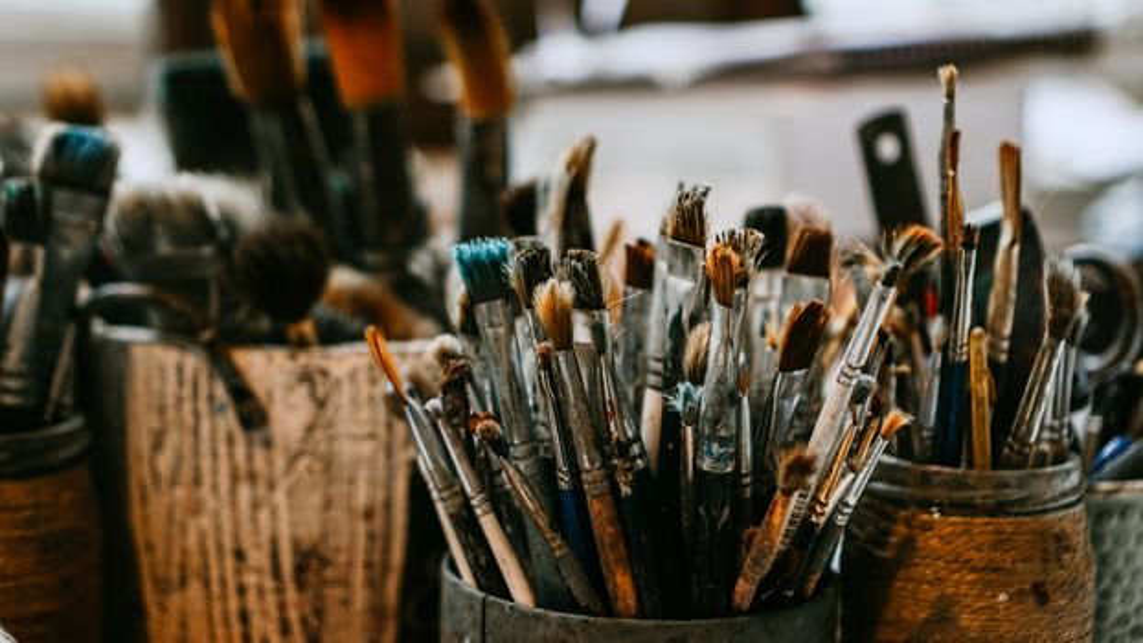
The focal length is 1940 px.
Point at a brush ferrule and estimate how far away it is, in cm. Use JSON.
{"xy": [719, 399], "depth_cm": 50.7}
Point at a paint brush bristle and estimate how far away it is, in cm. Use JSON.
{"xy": [1063, 296], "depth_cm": 52.3}
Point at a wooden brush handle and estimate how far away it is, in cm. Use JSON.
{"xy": [611, 544], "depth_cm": 51.1}
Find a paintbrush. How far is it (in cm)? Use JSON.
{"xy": [717, 445], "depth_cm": 50.7}
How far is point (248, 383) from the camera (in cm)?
61.3
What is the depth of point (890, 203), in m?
0.631
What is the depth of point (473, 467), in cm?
53.2
